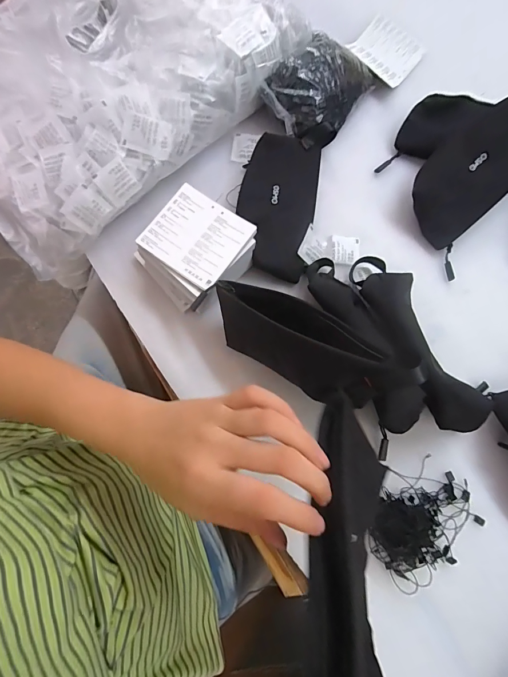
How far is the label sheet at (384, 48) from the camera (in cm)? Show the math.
Edges: (364, 29), (410, 73)
Physical size ≈ 9.0 cm
Size in pixels = √((410 - 364)² + (73 - 29)²) = 64 px
Focal length ≈ 350 px
Depth = focal length · physical size / size in pixels = 350 · 9.0 / 64 = 49.2 cm
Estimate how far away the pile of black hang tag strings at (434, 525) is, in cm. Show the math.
Edges: (371, 554), (466, 481)
Physical size ≈ 11.9 cm
Size in pixels = √((466 - 371)² + (554 - 481)²) = 120 px
Depth = focal length · physical size / size in pixels = 350 · 11.9 / 120 = 34.7 cm
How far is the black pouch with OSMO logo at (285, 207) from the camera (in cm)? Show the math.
Edges: (288, 136), (265, 273)
Physical size ≈ 17.2 cm
Size in pixels = √((288 - 265)² + (273 - 136)²) = 139 px
Depth = focal length · physical size / size in pixels = 350 · 17.2 / 139 = 43.3 cm
